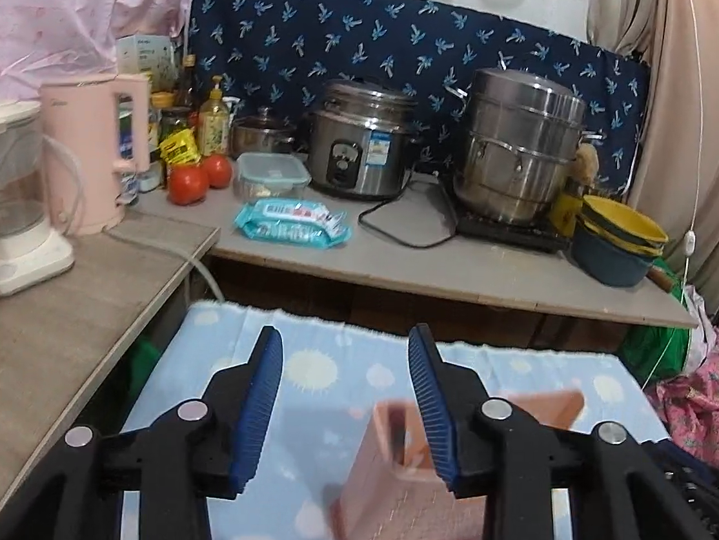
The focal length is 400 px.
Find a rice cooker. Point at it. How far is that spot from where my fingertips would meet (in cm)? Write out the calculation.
Where the fingertips would meet: at (342, 334), depth ≈ 13.1 cm
Rice cooker: at (362, 147), depth ≈ 85.4 cm
Ahead = object depth - fingertip depth = 85.4 - 13.1 = 72.3 cm
Right of the fingertips ≈ 4.1 cm
Down from the fingertips ≈ -21.6 cm
Straight-line distance = √(ahead² + right² + down²) = √(72.3² + 4.1² + (-21.6)²) = 75.6 cm
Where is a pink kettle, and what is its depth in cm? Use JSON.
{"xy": [91, 154], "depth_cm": 49.7}
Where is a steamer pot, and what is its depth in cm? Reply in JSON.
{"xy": [523, 147], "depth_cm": 74.5}
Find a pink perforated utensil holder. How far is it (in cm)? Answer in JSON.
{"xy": [401, 496], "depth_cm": 20.1}
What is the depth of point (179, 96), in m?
0.96
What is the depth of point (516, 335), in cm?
79.7
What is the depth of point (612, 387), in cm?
47.1
